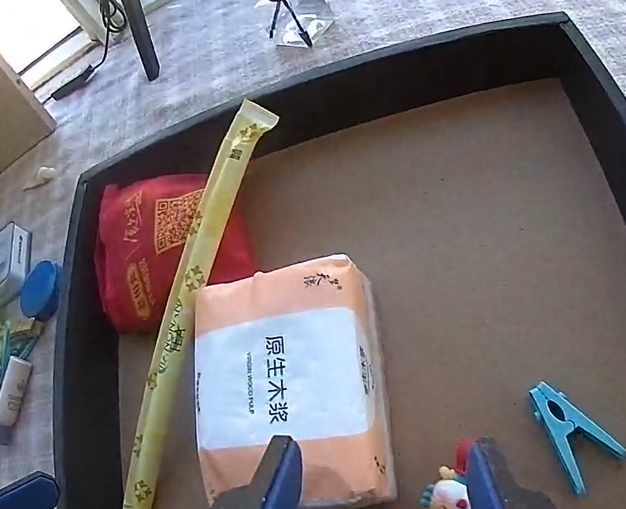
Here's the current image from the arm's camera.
- What distance separates the figurine keychain at (449, 505) from the camera? Reply in plain English.
- The figurine keychain at (449, 505) sits about 178 mm away.
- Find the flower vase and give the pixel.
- The camera can't see the flower vase from here.
